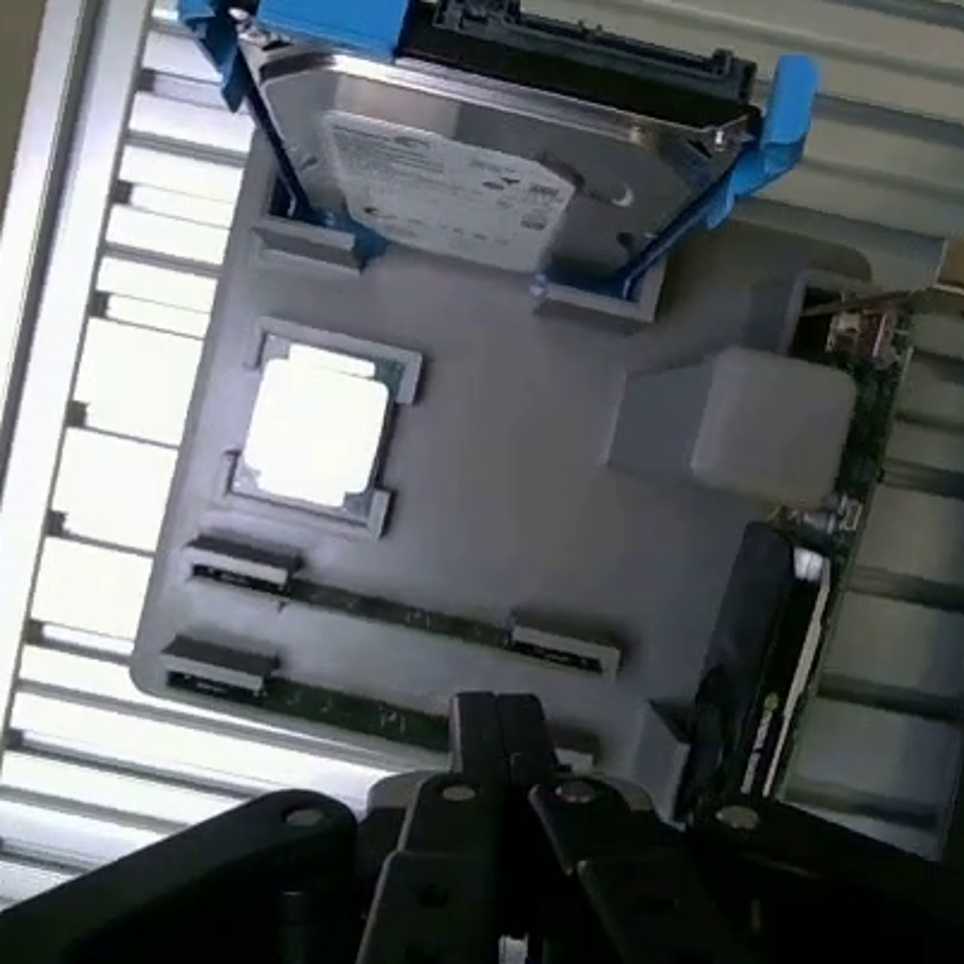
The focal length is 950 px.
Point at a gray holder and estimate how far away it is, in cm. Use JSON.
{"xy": [521, 466], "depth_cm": 32.6}
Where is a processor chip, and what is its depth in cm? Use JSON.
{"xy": [317, 432], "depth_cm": 31.3}
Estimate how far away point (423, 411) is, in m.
0.33
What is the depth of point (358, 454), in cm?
31.4
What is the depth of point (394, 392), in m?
0.32
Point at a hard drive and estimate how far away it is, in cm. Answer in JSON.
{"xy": [449, 178], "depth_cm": 23.1}
